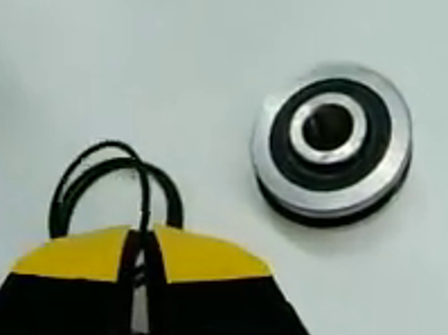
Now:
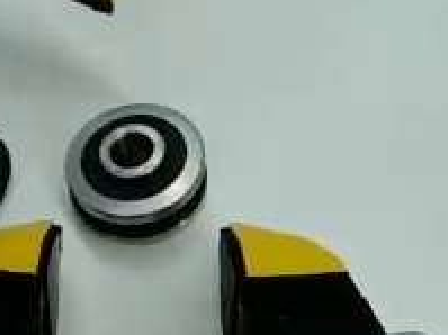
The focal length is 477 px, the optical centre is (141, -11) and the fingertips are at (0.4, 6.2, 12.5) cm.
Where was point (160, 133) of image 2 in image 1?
[358, 103]
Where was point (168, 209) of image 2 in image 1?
[380, 192]
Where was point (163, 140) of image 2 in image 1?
[362, 113]
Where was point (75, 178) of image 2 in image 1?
[264, 168]
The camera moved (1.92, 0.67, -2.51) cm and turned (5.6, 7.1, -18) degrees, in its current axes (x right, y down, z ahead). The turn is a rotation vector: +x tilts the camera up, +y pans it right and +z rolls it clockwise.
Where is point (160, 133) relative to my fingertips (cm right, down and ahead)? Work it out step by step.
Match in image 1: (358, 103)
Lens distortion: too large to triangulate
Depth ~ 14.0 cm
Right of the camera ~ 0.6 cm
Down from the camera ~ 4.4 cm
Offset = (right, down, depth) - fingertips = (0.6, 4.4, 14.0) - (0.4, 6.2, 12.5) = (0.2, -1.8, 1.5) cm
Between the fingers? no
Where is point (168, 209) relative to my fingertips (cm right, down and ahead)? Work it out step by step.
Match in image 1: (380, 192)
Lens distortion: too large to triangulate
Depth ~ 12.4 cm
Right of the camera ~ 0.8 cm
Down from the camera ~ 6.2 cm
Offset = (right, down, depth) - fingertips = (0.8, 6.2, 12.4) - (0.4, 6.2, 12.5) = (0.4, 0.0, -0.1) cm
Between the fingers? yes
